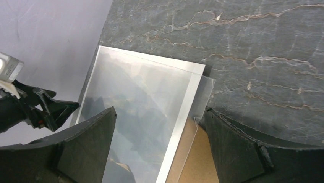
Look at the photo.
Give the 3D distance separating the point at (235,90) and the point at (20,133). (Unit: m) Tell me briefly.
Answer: Approximately 0.567 m.
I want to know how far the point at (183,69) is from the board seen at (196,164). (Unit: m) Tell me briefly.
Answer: Around 0.099 m, point to point.
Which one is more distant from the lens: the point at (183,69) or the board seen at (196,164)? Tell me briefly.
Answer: The point at (183,69) lies farther out.
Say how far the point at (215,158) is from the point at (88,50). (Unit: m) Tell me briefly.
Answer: Close to 0.452 m.
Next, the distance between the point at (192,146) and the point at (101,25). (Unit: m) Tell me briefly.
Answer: Best guess: 0.399 m.
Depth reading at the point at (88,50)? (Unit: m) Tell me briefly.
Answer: Roughly 0.462 m from the viewpoint.
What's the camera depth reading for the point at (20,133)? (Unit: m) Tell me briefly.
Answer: That's 0.457 m.
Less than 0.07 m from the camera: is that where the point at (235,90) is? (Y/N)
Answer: N
